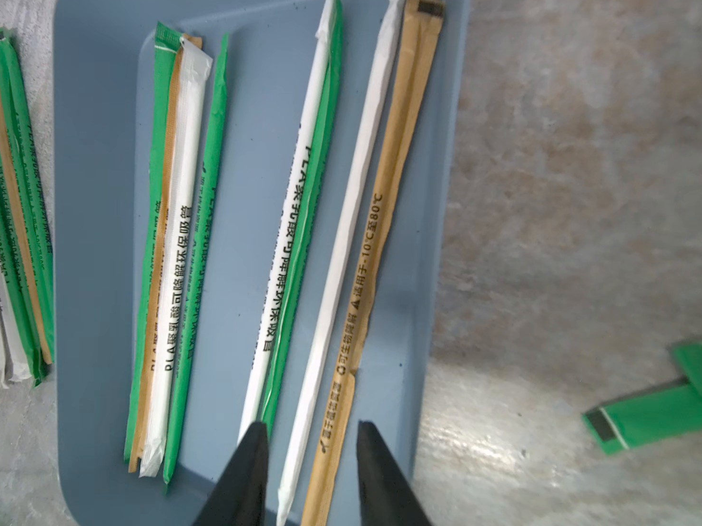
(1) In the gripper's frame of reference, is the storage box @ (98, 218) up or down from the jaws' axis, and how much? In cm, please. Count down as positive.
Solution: -2.6
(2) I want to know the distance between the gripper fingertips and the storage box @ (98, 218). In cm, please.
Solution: 16.6
